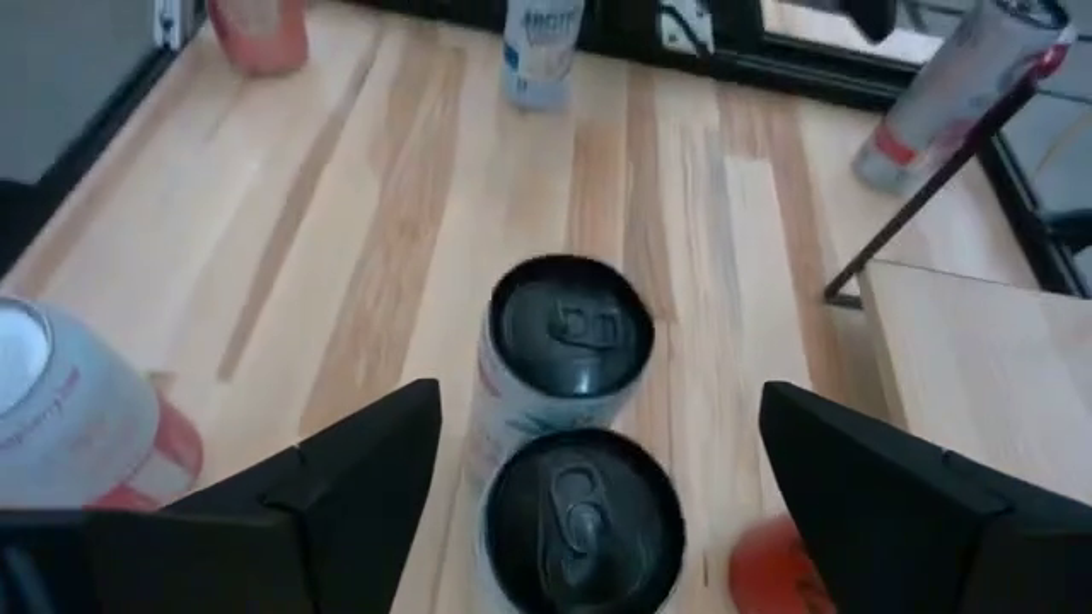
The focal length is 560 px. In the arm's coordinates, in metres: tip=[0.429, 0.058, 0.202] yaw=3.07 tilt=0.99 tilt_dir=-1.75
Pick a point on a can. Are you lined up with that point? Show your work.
Can: at (567, 326)
Spot straight below the gripper: (565, 480)
Gap right in the picture ≈ 0.002 m
Gap up in the picture ≈ 0.050 m
Picture right, in the arm's axes = (cos(yaw), sin(yaw)) = (cos(3.07), sin(3.07)) = (-0.997, 0.072)
Picture up, in the arm's axes = (-sin(yaw), cos(yaw)) = (-0.072, -0.997)
Move = gap right × picture right + gap up × picture up = 0.002 × (-0.997, 0.072) + 0.050 × (-0.072, -0.997) = (-0.006, -0.050) m
Goal = tip + move = (0.429, 0.058) + (-0.006, -0.050) = (0.423, 0.008) m
Length of the move = √((-0.006)² + (-0.050)²) = 0.050 m
Lined up (within 0.02 m)? 0.050 ≥ 0.02, so no
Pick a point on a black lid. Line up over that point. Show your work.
Black lid: at (586, 531)
Spot straight below the gripper: (565, 480)
Gap right in the picture ≈ 0.005 m
Gap up in the picture ≈ -0.014 m
Picture right, in the arm's axes = (cos(yaw), sin(yaw)) = (cos(3.07), sin(3.07)) = (-0.997, 0.072)
Picture up, in the arm's axes = (-sin(yaw), cos(yaw)) = (-0.072, -0.997)
Move = gap right × picture right + gap up × picture up = 0.005 × (-0.997, 0.072) + (-0.014) × (-0.072, -0.997) = (-0.004, 0.014) m
Goal = tip + move = (0.429, 0.058) + (-0.004, 0.014) = (0.425, 0.072) m
Length of the move = √((-0.004)² + 0.014²) = 0.015 m
Lined up before moving (within 0.02 m)? 0.015 < 0.02, so yes
